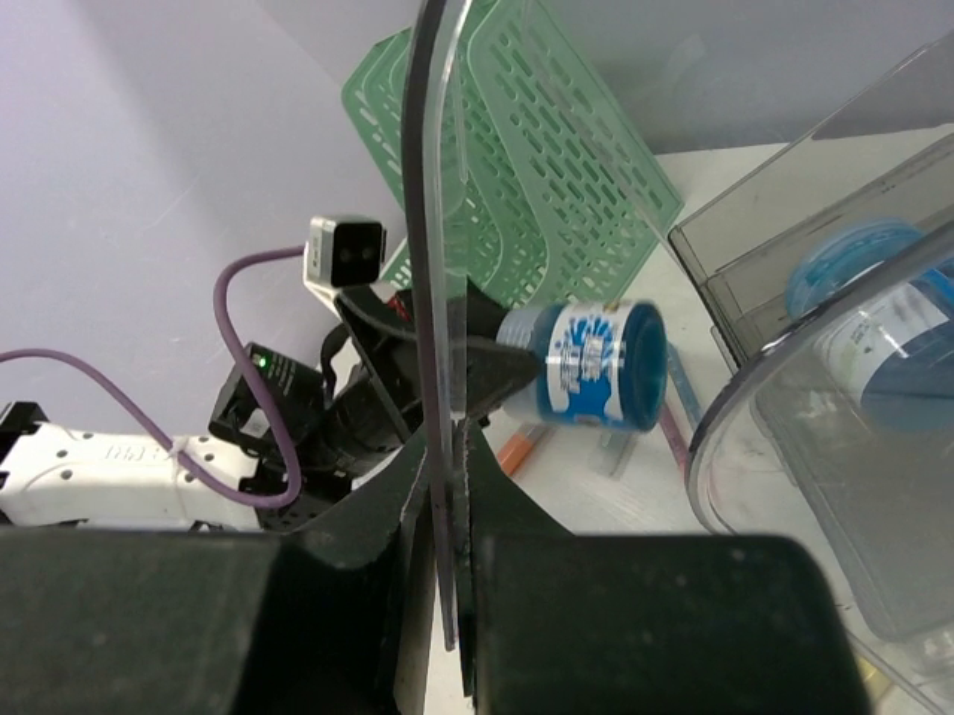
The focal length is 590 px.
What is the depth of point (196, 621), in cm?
3.1
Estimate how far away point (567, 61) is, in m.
0.489
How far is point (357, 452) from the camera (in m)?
0.368
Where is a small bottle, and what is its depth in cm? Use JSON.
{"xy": [601, 350], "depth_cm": 26.3}
